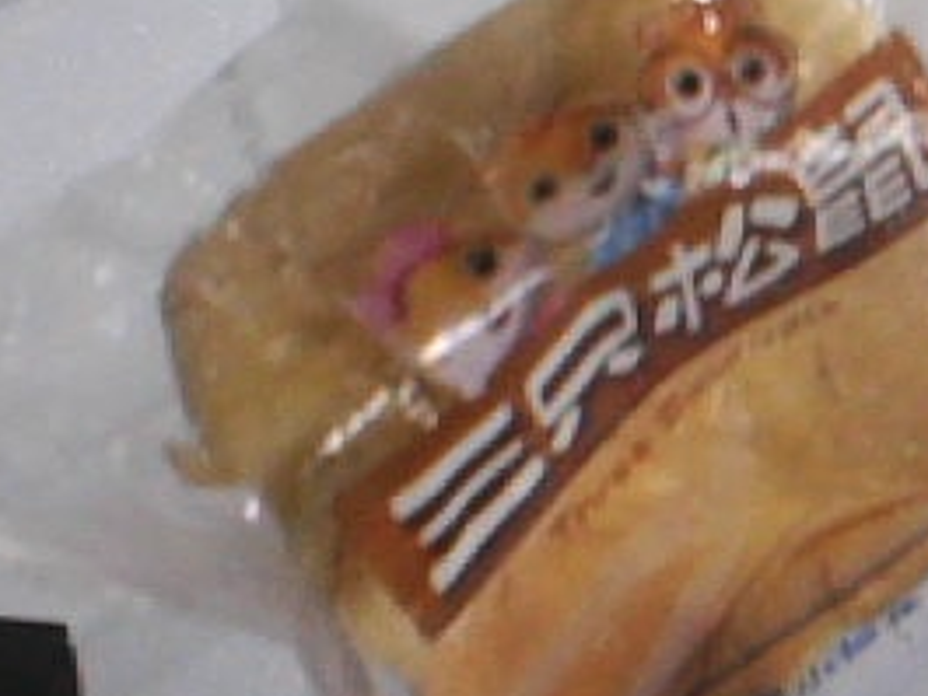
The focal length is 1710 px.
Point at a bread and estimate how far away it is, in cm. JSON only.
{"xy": [625, 536], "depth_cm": 15.5}
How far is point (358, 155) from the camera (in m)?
0.147
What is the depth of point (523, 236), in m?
0.141
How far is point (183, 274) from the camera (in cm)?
14.6
